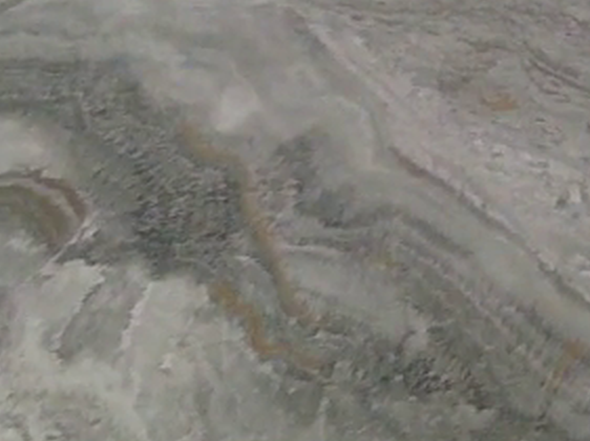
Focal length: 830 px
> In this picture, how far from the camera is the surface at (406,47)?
0.216m.
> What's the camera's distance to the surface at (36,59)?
0.213m.
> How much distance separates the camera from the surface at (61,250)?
0.181m.
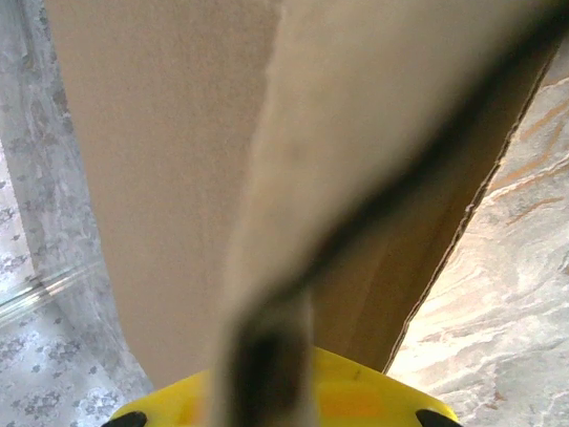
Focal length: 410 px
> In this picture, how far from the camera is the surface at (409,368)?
0.192m.
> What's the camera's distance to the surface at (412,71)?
0.125m.
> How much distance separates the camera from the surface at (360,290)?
0.166m.
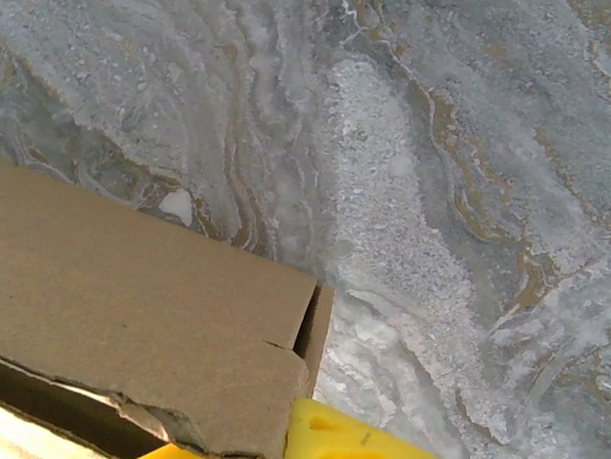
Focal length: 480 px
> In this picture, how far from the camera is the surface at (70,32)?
0.275m.
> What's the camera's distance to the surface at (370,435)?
0.076m.
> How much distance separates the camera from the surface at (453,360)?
0.266m.
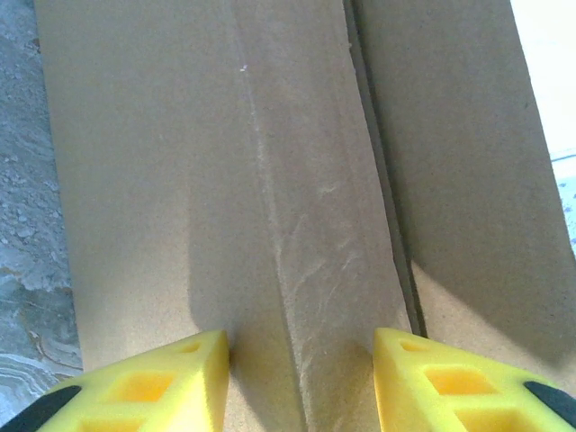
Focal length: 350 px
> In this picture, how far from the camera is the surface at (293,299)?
0.084m.
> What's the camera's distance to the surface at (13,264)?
0.174m.
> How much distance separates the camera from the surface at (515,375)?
0.064m.
